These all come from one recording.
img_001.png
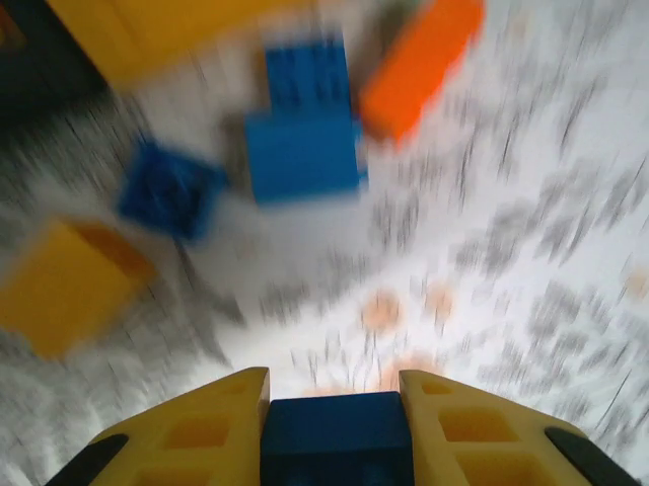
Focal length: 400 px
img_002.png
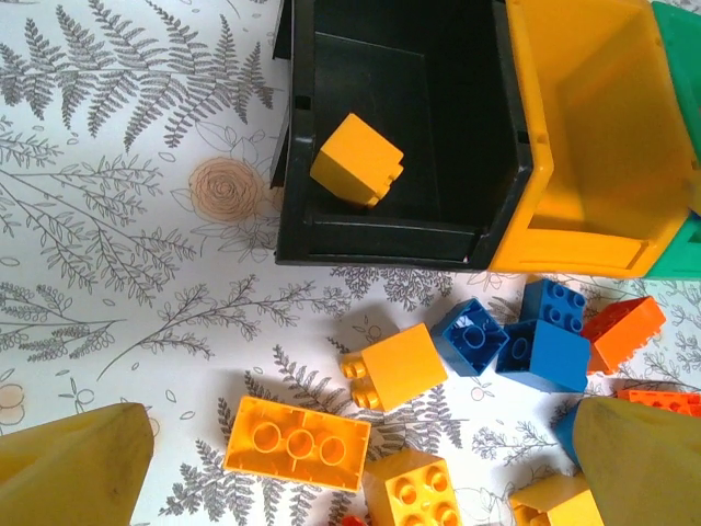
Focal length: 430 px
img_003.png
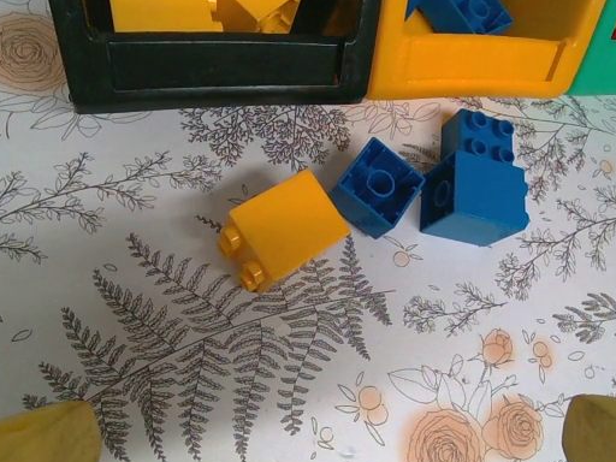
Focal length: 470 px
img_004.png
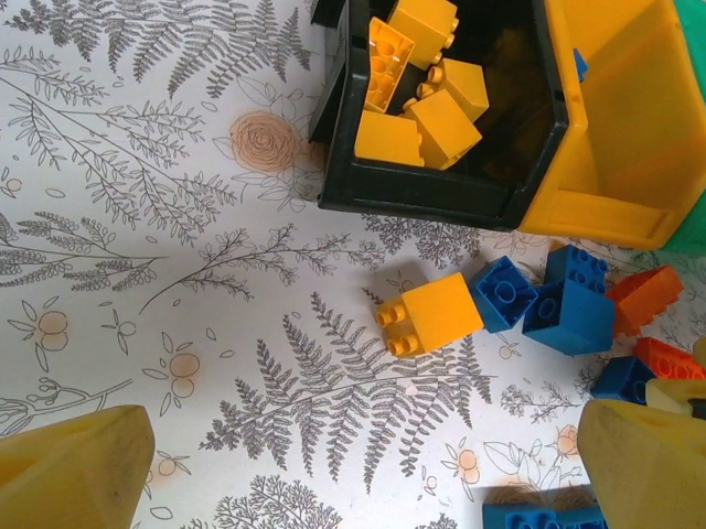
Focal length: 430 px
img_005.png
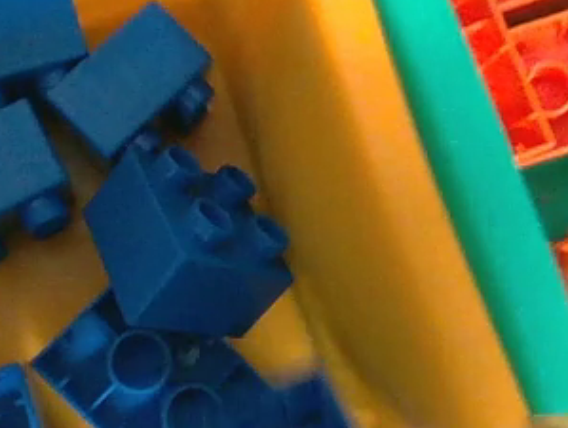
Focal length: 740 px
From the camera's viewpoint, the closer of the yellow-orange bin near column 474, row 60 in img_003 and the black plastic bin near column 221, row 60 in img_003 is the black plastic bin.
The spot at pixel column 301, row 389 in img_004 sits 21.3 centimeters from the camera.
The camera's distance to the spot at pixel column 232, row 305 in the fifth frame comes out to 15.1 centimeters.
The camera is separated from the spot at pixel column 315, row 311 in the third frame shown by 20.7 centimeters.
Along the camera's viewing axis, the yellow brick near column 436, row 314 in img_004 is 21.5 centimeters out.
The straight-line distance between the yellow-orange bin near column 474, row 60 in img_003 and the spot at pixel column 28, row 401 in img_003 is 23.5 centimeters.
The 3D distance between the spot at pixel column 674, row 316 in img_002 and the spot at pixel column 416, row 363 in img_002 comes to 23.8 centimeters.
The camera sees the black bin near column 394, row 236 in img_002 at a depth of 21.8 centimeters.
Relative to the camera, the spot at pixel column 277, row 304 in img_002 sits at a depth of 23.3 centimeters.
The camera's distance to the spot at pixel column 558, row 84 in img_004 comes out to 22.6 centimeters.
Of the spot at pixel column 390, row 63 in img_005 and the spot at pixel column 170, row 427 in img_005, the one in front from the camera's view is the spot at pixel column 390, row 63 in img_005.
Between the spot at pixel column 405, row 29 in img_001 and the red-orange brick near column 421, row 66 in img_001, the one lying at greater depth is the spot at pixel column 405, row 29 in img_001.
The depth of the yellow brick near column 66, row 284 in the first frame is 13.6 centimeters.
